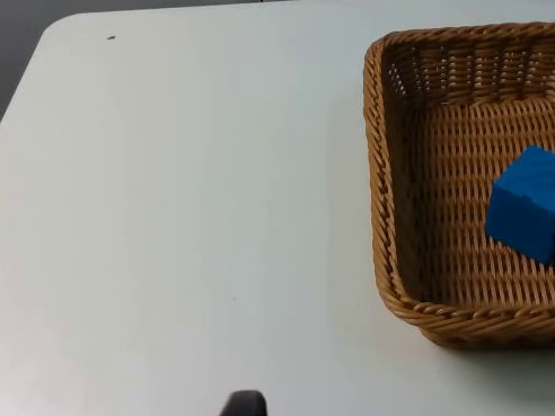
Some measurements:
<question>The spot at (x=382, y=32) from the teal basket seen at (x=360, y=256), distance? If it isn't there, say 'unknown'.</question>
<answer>unknown</answer>
<question>Let me know the depth of the basket seen at (x=385, y=193). If it isn't there, say 'unknown'.</question>
<answer>474 millimetres</answer>
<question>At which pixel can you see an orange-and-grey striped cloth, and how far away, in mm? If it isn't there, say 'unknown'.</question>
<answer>unknown</answer>
<question>Locate a blue cube with one point. If it isn't there, say 'unknown'.</question>
<answer>(x=540, y=202)</answer>
